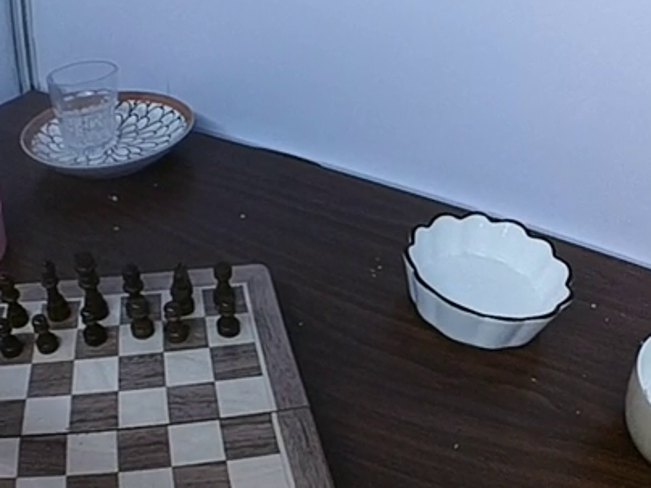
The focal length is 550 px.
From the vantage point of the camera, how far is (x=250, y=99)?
2.136 feet

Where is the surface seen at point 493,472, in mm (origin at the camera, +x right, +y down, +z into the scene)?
(104, 145, 314)

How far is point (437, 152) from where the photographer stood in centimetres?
58.6

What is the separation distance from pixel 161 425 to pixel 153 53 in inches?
21.24

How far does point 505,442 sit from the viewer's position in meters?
0.333

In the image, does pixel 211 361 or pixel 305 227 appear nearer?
pixel 211 361

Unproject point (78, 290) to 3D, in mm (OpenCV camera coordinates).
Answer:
(-188, 35, 385)

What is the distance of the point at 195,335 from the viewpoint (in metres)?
0.360

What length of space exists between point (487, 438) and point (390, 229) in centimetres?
24.5

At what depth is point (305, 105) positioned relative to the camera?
2.054ft

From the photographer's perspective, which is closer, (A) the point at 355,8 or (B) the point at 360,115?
(A) the point at 355,8

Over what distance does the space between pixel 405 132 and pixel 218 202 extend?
0.217m

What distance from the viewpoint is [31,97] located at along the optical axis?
747 millimetres

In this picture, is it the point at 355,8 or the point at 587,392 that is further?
the point at 355,8

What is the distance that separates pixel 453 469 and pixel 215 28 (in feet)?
1.804

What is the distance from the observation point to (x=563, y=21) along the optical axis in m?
0.461

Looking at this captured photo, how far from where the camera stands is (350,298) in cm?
44.1
